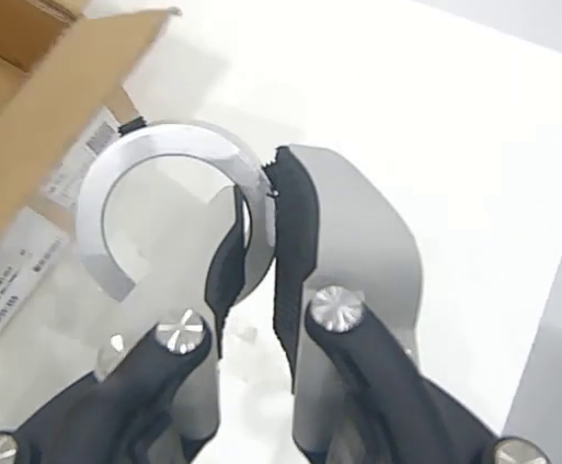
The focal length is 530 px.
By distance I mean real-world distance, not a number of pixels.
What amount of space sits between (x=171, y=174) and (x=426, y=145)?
0.717 ft

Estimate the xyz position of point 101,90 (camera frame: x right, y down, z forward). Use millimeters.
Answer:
(-76, -58, 212)

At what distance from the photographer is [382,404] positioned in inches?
3.00

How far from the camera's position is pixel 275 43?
0.474 metres

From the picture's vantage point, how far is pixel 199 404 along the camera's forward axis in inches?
3.51

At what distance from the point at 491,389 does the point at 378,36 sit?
0.311 metres

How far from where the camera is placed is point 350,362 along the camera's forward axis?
0.268ft

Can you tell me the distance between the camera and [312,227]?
10.7 cm

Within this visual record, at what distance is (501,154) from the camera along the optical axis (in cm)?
43.0

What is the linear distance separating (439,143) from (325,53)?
13.2 centimetres

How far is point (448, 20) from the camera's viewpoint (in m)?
0.468

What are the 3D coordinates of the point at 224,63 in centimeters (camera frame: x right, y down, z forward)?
(-5.5, -15.5, 47.2)

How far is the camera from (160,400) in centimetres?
8.0

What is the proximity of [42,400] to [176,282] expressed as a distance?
1.201 feet

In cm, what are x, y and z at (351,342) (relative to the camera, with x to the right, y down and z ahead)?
(1.1, 1.7, 8.5)

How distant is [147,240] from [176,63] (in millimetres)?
169

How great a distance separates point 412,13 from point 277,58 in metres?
0.134

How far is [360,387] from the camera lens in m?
0.080
